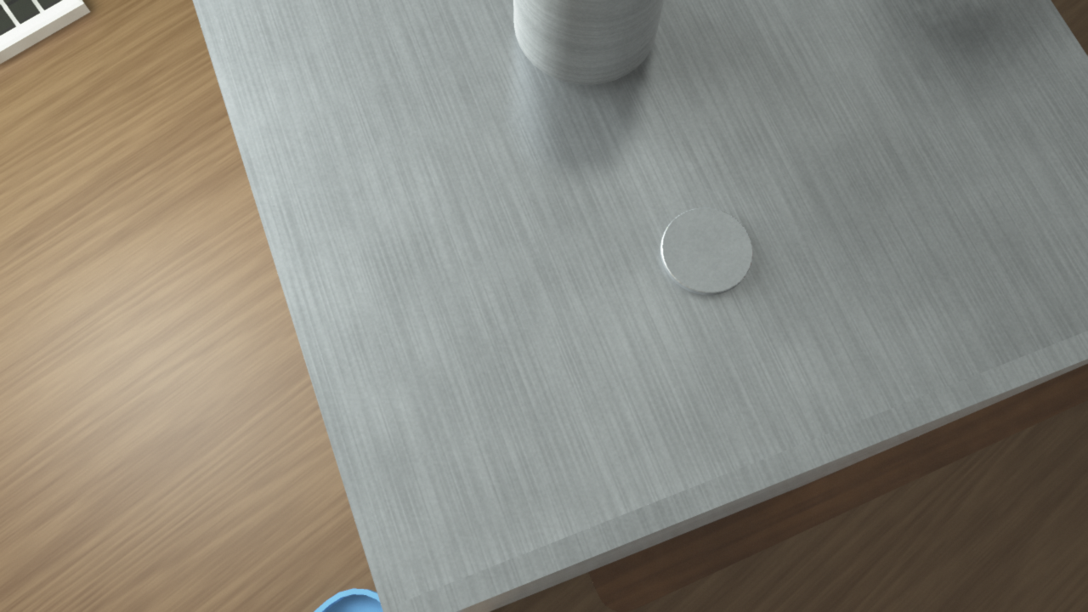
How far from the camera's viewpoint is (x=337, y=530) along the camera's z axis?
0.55 metres

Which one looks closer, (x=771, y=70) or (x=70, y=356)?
(x=771, y=70)

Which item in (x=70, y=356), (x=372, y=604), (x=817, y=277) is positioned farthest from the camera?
(x=70, y=356)

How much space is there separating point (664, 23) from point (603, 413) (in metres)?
0.11

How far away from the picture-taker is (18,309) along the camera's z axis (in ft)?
1.94

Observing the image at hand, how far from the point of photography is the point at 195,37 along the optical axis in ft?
2.16

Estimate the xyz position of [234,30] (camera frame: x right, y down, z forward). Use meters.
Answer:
(-0.081, -0.072, 0.237)

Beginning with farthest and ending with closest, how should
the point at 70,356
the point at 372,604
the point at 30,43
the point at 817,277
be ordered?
1. the point at 30,43
2. the point at 70,356
3. the point at 372,604
4. the point at 817,277

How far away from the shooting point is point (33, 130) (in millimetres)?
631

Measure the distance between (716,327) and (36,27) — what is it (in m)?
0.62

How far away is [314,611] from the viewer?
1.713 ft

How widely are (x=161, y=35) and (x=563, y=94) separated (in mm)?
531

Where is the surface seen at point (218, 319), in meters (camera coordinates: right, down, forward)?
(-0.214, 0.009, 0.590)

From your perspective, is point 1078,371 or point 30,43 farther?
point 30,43

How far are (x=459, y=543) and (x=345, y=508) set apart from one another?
37.9cm

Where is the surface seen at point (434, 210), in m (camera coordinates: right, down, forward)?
(-0.027, -0.023, 0.221)

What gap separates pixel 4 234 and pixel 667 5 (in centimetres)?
54.0

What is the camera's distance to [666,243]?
8.56 inches

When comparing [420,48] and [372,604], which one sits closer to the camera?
[420,48]

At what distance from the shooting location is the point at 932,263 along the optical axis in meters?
0.22

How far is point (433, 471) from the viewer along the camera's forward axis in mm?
201

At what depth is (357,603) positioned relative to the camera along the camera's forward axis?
53.4 centimetres

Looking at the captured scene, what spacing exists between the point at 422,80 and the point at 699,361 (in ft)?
0.33
